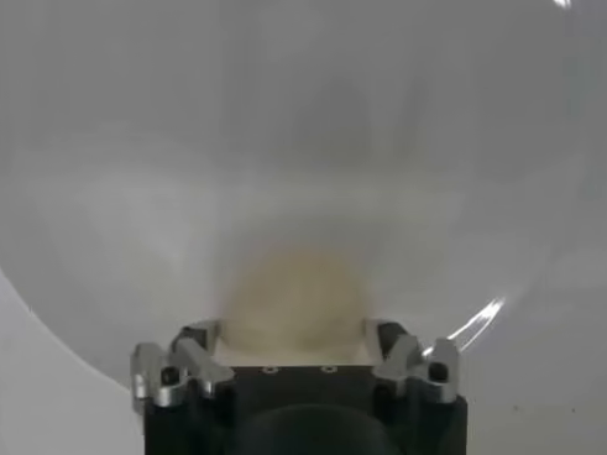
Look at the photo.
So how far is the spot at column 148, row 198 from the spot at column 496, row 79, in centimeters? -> Approx. 19.6 centimeters
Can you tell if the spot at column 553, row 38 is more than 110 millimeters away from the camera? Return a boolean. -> True
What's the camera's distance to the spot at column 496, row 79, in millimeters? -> Approx. 227 millimeters
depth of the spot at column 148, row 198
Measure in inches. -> Approx. 8.2 inches
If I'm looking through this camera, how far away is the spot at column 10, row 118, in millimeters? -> Approx. 188 millimeters
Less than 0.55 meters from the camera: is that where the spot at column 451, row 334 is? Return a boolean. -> True
